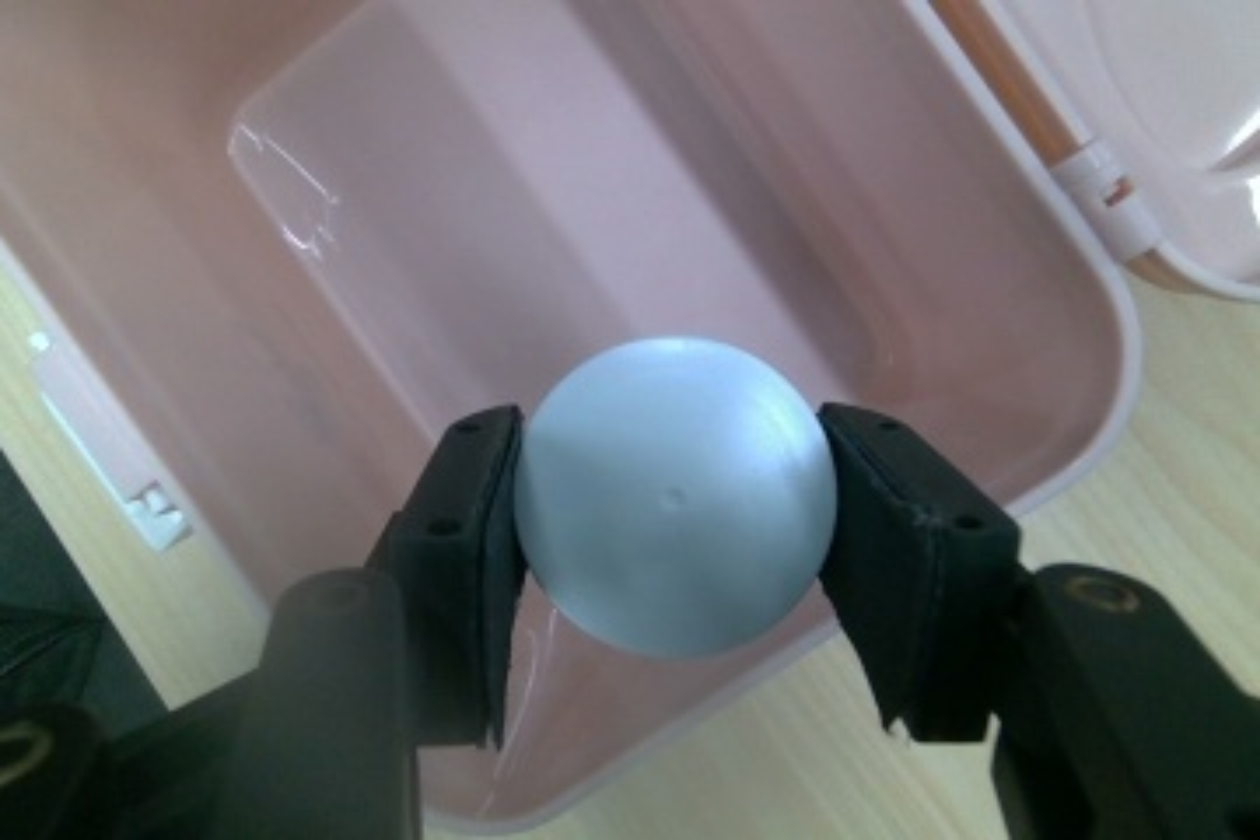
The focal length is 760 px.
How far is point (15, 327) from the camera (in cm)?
27.5
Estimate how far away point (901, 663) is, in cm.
7.6
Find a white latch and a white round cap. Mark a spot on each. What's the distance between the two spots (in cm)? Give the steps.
White latch: at (99, 428), depth: about 14.0 cm
White round cap: at (677, 463), depth: about 8.9 cm
Gap across the image: about 10.2 cm
Depth gap = 14.0 - 8.9 = 5.1 cm
Distance = sqrt(gap across the image^2 + depth gap^2) = sqrt(10.2^2 + 5.1^2) = 11.4 cm
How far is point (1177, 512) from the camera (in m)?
0.249
